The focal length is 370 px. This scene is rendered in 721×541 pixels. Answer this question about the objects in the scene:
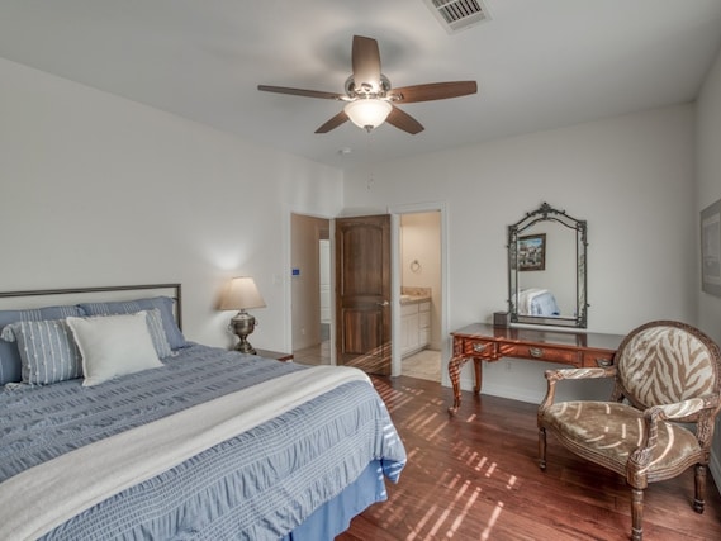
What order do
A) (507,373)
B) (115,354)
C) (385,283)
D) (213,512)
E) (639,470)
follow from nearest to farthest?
(213,512)
(639,470)
(115,354)
(507,373)
(385,283)

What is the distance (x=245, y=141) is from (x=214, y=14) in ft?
6.23

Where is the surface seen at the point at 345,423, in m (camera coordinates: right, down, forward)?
(-0.07, 0.76, 1.84)

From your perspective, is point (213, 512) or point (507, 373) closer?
point (213, 512)

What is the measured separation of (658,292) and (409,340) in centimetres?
320

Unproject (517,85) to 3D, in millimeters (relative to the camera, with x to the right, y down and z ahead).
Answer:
(1154, -1353, 2682)

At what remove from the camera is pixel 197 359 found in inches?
103

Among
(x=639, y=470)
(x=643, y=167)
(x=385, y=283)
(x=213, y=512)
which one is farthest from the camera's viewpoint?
(x=385, y=283)

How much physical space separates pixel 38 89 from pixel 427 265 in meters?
5.05

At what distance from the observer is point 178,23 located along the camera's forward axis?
81.0 inches

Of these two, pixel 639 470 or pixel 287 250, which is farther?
pixel 287 250

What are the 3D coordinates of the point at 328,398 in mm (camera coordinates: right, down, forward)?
(-154, 636, 1858)

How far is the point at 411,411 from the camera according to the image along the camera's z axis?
3560 mm

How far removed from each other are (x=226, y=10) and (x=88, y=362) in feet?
6.68

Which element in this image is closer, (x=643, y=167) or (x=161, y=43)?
(x=161, y=43)

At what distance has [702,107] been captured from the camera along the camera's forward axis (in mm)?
2655

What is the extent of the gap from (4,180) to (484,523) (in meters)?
3.50

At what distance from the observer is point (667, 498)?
2.15 metres

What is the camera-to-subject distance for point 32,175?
2.53 m

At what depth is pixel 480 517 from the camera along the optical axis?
2.03 metres

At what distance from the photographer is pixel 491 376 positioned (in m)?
3.94

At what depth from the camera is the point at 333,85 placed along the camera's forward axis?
2727mm

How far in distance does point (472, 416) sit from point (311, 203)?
2968 millimetres
